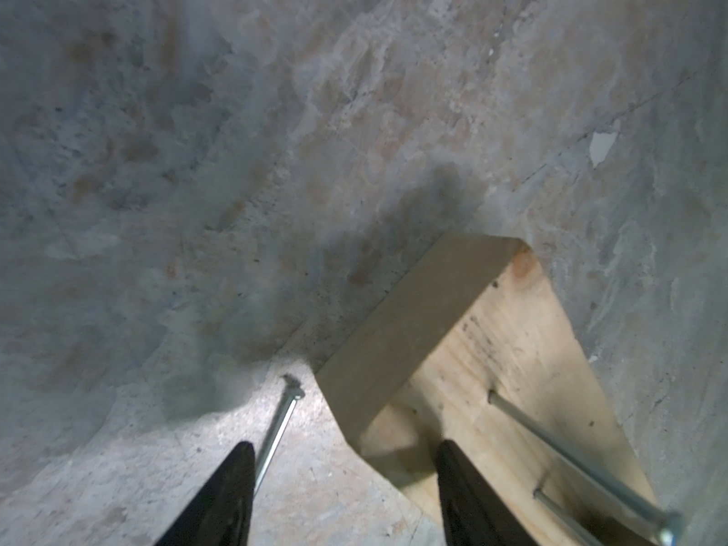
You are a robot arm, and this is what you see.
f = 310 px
> Does the gap between the lens and the loose nail at (274, 432) exceed 220 mm? (yes/no)
No.
> What's the depth to the surface at (537, 359), in mm? A rough figure will do.
103 mm.
> Distance of the surface at (23, 229) from the lens, in mm? A rough figure will do.
77 mm.
> Which is the closer of the two, the surface at (583, 56) or the surface at (706, 476)?
The surface at (583, 56).
